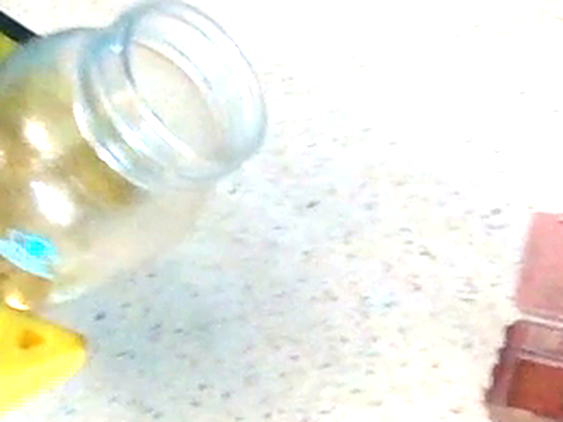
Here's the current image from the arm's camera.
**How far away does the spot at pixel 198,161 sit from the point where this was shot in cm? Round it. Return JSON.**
{"value_cm": 16}

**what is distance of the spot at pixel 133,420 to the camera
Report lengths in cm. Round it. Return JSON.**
{"value_cm": 34}

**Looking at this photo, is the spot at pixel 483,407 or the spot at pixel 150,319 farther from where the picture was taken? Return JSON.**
{"value": "spot at pixel 150,319"}

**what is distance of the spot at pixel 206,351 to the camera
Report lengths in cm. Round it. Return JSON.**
{"value_cm": 35}

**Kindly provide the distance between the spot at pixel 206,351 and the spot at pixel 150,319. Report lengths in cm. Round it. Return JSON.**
{"value_cm": 3}

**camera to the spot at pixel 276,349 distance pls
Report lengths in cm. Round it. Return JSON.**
{"value_cm": 34}

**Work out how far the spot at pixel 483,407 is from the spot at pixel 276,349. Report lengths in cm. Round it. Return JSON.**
{"value_cm": 9}

